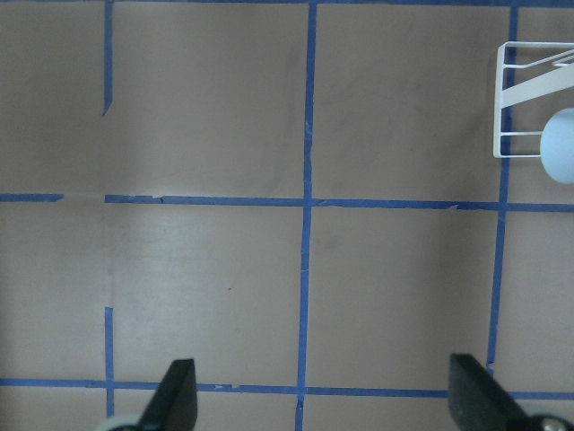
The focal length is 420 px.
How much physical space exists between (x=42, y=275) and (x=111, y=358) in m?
0.136

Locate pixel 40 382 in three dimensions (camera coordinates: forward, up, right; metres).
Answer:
(0.535, -0.216, -0.320)

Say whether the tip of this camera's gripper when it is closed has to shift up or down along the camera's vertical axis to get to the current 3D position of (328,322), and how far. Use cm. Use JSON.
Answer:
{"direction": "down", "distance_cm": 7.6}

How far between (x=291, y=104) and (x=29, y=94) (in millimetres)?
318

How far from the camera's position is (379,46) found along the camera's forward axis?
1.614 feet

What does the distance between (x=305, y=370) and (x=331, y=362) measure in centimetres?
3.4

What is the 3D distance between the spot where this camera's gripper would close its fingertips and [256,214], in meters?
0.360

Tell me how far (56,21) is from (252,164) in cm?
28.8

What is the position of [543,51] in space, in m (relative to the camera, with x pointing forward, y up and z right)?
(0.487, 0.193, 0.299)

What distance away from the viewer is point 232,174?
50.8 cm

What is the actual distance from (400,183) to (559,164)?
164 millimetres

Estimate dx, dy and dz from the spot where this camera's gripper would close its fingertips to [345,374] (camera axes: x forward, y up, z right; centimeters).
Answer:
(36.7, -14.4, 6.0)

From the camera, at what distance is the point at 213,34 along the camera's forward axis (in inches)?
19.46

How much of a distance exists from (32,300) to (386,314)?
44.5cm

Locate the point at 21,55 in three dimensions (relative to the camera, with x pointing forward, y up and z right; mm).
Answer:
(500, 193, -323)

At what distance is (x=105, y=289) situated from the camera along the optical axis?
52.3cm

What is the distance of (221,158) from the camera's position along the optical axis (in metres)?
0.507

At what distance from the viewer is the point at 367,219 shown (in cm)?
51.0

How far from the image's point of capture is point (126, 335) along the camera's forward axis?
1.731 ft

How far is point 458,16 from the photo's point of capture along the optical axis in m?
0.487

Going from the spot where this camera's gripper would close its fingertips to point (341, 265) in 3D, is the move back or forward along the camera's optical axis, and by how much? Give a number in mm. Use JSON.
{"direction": "forward", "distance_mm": 355}

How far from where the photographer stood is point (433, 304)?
0.518m

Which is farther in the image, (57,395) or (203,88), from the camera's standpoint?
(57,395)
